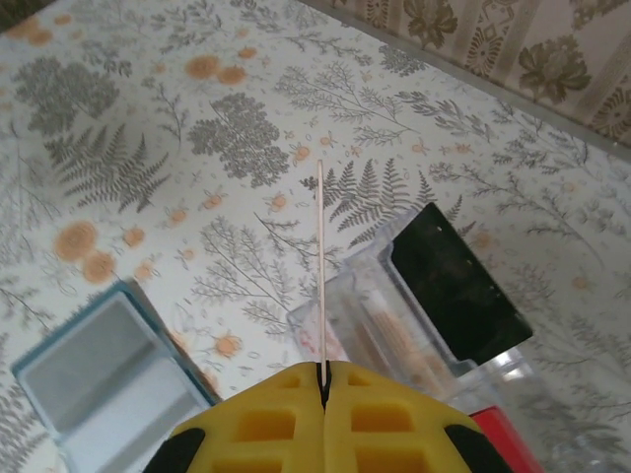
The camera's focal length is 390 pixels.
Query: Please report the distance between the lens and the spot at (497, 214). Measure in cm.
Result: 33.1 cm
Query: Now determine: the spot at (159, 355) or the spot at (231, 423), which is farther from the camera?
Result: The spot at (159, 355)
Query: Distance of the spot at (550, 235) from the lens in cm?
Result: 31.8 cm
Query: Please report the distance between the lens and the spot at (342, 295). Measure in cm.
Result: 27.7 cm
